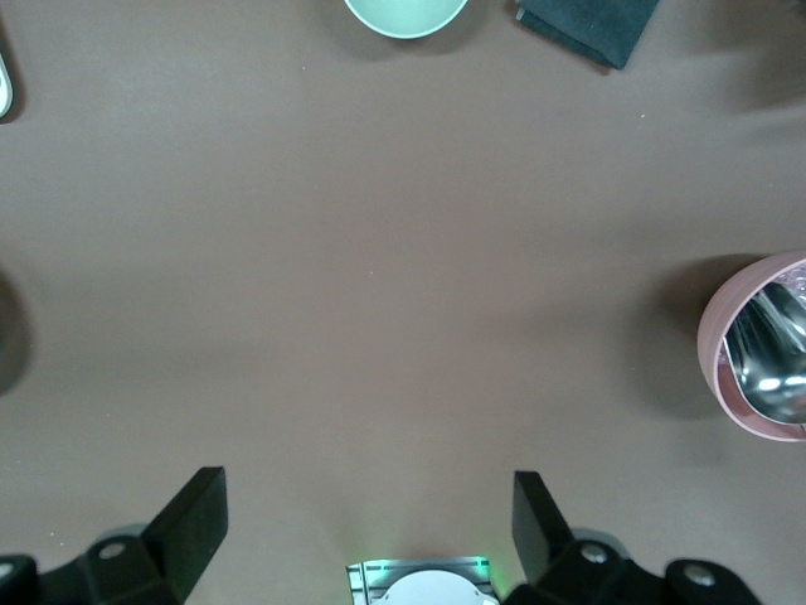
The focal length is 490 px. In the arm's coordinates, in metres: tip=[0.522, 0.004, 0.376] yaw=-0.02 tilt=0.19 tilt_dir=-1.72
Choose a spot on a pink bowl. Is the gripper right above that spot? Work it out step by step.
Pink bowl: pixel (739, 289)
Where the gripper would land: (400, 253)
Error right in the picture ≈ 0.325 m
Error up in the picture ≈ -0.024 m
Picture right, in the arm's axes = (cos(yaw), sin(yaw)) = (cos(-0.02), sin(-0.02)) = (1.000, -0.020)
Picture up, in the arm's axes = (-sin(yaw), cos(yaw)) = (0.020, 1.000)
Move = error right * picture right + error up * picture up = 0.325 * (1.000, -0.020) + (-0.024) * (0.020, 1.000) = (0.325, -0.030) m
Target = tip + move = (0.522, 0.004) + (0.325, -0.030) = (0.847, -0.026) m
Distance to move = sqrt(0.325^2 + (-0.030)^2) = 0.326 m
Lined up (within 0.02 m)? 0.326 >= 0.02, so no
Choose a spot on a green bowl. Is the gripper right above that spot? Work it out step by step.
Green bowl: pixel (398, 19)
Where the gripper would land: (400, 253)
Error right in the picture ≈ 0.002 m
Error up in the picture ≈ 0.218 m
Picture right, in the arm's axes = (cos(yaw), sin(yaw)) = (cos(-0.02), sin(-0.02)) = (1.000, -0.020)
Picture up, in the arm's axes = (-sin(yaw), cos(yaw)) = (0.020, 1.000)
Move = error right * picture right + error up * picture up = 0.002 * (1.000, -0.020) + 0.218 * (0.020, 1.000) = (0.006, 0.218) m
Target = tip + move = (0.522, 0.004) + (0.006, 0.218) = (0.528, 0.222) m
Distance to move = sqrt(0.006^2 + 0.218^2) = 0.218 m
Lined up (within 0.02 m)? 0.218 >= 0.02, so no
